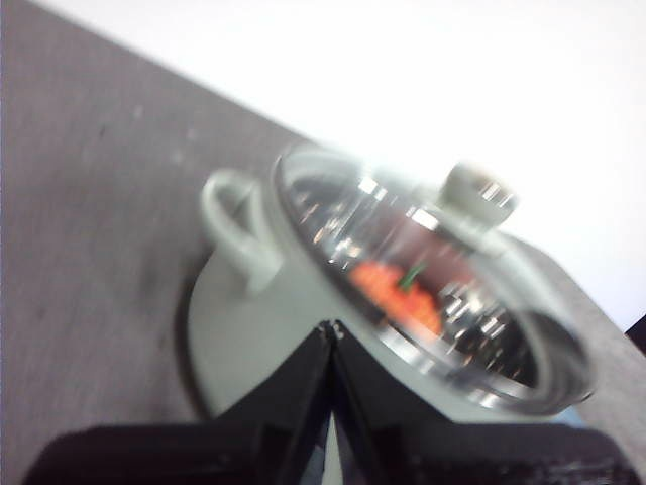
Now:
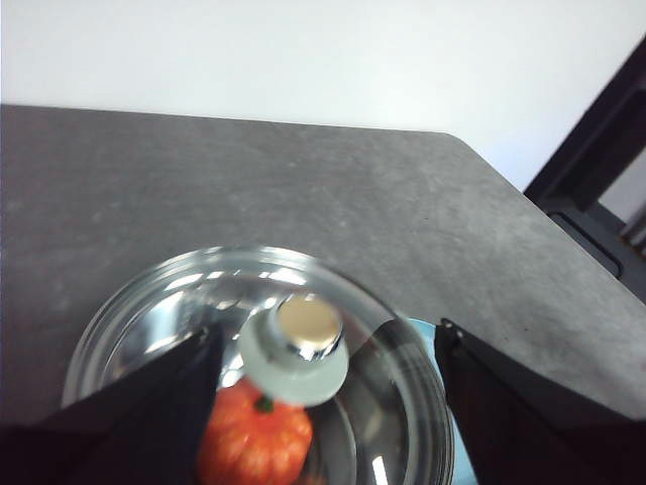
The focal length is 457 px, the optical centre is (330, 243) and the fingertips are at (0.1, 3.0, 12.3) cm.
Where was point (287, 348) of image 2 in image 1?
[472, 185]
